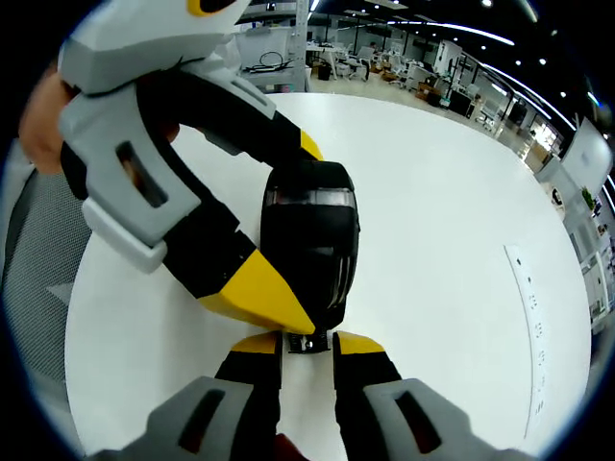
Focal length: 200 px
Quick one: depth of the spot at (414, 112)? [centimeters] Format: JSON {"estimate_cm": 39.3}
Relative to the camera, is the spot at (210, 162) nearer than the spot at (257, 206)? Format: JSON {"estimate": false}
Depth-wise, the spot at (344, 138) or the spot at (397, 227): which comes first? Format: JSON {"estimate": "spot at (397, 227)"}
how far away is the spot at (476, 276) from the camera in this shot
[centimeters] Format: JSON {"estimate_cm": 15.2}
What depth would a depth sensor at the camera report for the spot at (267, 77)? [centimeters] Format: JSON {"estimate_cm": 69.3}
